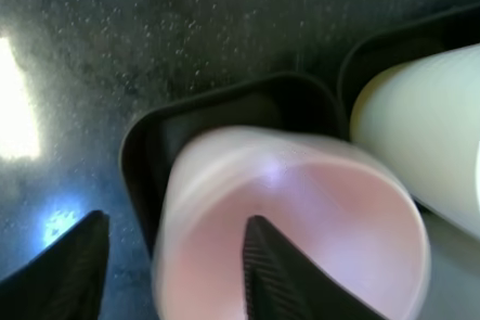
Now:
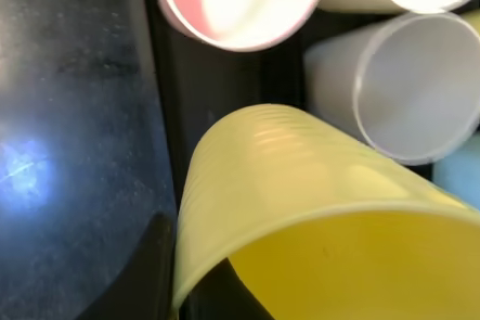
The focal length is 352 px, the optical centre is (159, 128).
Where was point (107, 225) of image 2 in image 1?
out of view
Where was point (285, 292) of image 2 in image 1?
out of view
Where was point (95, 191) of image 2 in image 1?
out of view
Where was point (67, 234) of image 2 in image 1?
out of view
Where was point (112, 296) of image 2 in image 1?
on the gripper
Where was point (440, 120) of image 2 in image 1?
out of view
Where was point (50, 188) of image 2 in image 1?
out of view
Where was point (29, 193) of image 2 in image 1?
out of view
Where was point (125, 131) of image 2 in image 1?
out of view
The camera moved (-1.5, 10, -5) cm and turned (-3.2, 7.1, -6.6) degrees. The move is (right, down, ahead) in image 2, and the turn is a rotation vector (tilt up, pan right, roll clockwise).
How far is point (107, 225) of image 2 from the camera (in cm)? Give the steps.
Same point in image 1: out of view, so can't triangulate
Estimated depth ≈ 25.1 cm
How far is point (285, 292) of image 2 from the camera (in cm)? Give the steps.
Same point in image 1: out of view, so can't triangulate
Estimated depth ≈ 11.6 cm
